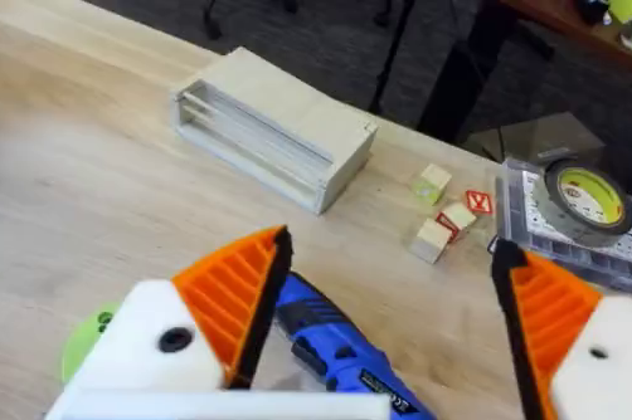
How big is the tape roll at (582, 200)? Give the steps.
Real size ≈ 10.6 cm
Edges: (543, 174), (623, 233)
Size in pixels = √((623 − 543)² + (233 − 174)²) = 99 px
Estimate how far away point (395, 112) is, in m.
2.044
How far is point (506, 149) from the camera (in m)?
1.937
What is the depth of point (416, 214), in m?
0.517
